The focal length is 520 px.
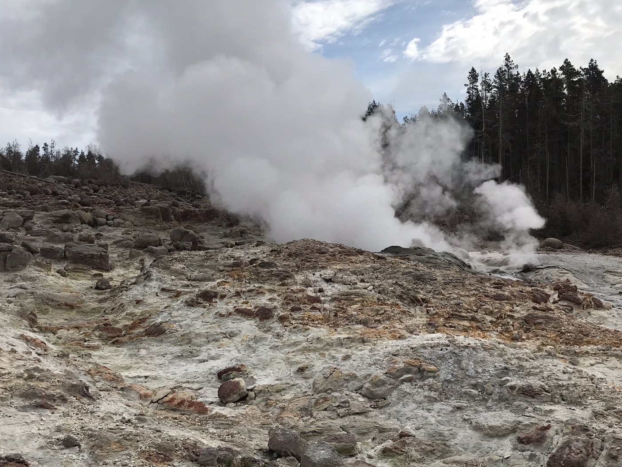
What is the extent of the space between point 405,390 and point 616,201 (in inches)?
903

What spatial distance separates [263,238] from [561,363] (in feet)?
38.9

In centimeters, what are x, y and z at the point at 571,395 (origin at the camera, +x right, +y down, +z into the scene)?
(283, 176, 542)

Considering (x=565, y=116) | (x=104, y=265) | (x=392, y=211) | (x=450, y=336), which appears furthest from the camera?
(x=565, y=116)

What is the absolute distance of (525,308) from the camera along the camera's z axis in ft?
29.9

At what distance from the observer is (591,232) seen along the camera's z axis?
2189 centimetres

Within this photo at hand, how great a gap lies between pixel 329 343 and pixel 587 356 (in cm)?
355

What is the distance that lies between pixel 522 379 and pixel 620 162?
33.6 m

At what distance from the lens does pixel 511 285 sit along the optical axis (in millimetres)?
11070

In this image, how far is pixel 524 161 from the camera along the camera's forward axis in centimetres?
3600

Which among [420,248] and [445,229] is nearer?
[420,248]

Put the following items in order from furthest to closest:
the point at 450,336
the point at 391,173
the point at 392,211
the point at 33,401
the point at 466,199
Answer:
1. the point at 466,199
2. the point at 391,173
3. the point at 392,211
4. the point at 450,336
5. the point at 33,401

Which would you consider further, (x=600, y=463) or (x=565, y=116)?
(x=565, y=116)

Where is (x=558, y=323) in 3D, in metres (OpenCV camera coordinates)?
(3.99, 1.44, 8.09)

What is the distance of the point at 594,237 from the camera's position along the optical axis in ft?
70.9

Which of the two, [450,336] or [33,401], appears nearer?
[33,401]

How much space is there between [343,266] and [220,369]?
4.96 meters

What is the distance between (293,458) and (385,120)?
18951mm

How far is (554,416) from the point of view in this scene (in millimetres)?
5043

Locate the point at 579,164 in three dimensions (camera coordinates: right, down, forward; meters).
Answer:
(17.82, -4.58, 33.44)

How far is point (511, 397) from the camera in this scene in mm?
5586

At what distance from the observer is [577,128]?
34129 mm

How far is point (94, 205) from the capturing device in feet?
64.9
